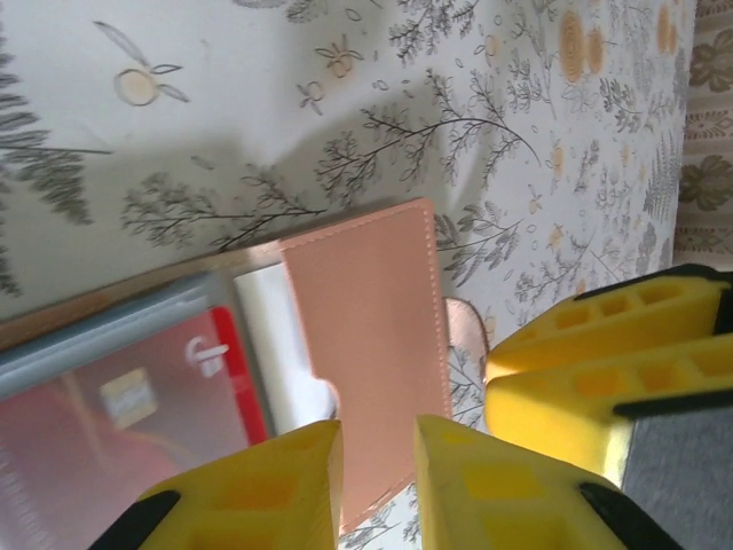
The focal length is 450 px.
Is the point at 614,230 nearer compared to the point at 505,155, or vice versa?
the point at 505,155

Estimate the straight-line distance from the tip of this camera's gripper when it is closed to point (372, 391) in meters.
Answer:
0.059

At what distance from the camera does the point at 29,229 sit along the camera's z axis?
8.9 centimetres

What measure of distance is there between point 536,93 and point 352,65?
0.453 feet

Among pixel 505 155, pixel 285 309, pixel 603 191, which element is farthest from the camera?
pixel 603 191

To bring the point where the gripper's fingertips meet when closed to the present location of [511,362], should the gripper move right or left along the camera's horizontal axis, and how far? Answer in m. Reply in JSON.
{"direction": "right", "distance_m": 0.039}

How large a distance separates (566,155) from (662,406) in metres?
0.226

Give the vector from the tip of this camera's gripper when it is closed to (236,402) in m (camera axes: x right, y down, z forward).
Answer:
(-0.035, -0.003, 0.016)

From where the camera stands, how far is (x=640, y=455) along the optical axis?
87 mm

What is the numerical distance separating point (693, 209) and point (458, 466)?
2.133ft

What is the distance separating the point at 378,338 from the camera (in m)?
0.155

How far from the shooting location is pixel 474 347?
221 mm

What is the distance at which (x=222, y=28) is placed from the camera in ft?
0.370

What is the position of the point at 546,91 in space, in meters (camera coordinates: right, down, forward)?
(0.099, -0.104, 0.249)

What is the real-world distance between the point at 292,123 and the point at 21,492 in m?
0.106

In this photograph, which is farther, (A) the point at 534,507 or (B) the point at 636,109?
(B) the point at 636,109

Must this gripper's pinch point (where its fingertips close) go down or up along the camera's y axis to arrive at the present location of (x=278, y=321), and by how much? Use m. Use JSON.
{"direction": "up", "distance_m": 0.022}

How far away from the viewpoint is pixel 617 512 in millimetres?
56

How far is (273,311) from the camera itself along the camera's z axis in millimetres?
122

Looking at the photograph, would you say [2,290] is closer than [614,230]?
Yes

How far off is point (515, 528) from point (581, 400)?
0.048m

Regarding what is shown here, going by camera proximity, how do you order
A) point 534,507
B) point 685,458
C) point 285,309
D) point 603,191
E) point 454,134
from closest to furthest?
point 534,507
point 685,458
point 285,309
point 454,134
point 603,191

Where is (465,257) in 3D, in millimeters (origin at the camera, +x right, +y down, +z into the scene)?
(44, -9, 207)

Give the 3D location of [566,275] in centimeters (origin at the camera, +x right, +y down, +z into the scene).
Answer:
(13.2, 0.0, 30.0)

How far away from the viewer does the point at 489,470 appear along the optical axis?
7.0 centimetres

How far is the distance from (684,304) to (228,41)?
5.35 inches

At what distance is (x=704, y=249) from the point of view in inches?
22.31
